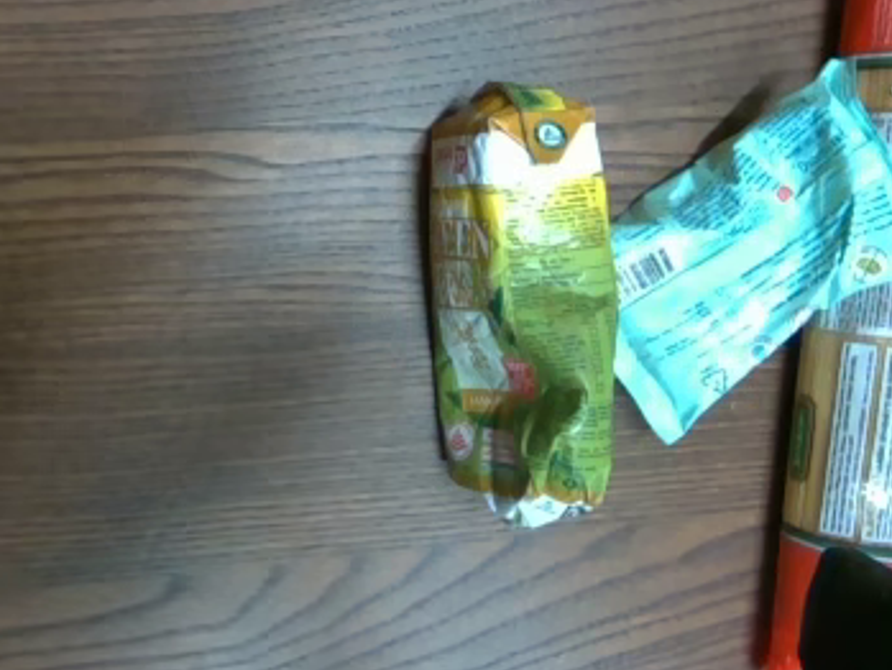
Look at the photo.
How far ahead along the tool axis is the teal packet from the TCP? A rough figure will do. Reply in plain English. Counting only the direction the gripper points, the teal packet is ahead of the jaw tips by 20 centimetres.
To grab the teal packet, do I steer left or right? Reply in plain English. To grasp the teal packet, the jaws have to slide right.
